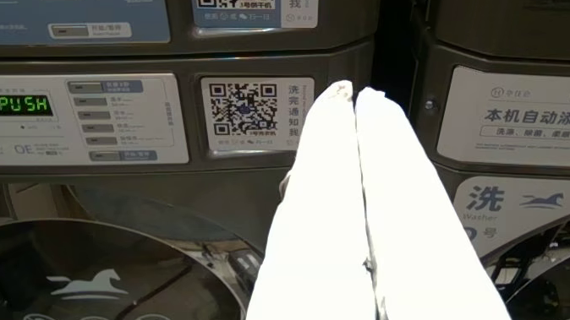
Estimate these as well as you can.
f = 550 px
camera to pixel [56, 36] longer than camera to pixel [71, 289]? Write 1 for yes and 0 for no.
0
Depth of pixel [148, 307] from the viewer?
Estimated at 29.1 in.
what's the real distance pixel [411, 26] to pixel [75, 77]
Approximately 11.8 in.
Tell me how far into the scene pixel [75, 77] sits, measured from the camera.
Around 18.7 in.
Checking: how far is pixel [226, 145] from my camera right now?
Estimated at 21.1 in.
Tell me the distance from the viewpoint to pixel [145, 300].
About 28.8 in from the camera.
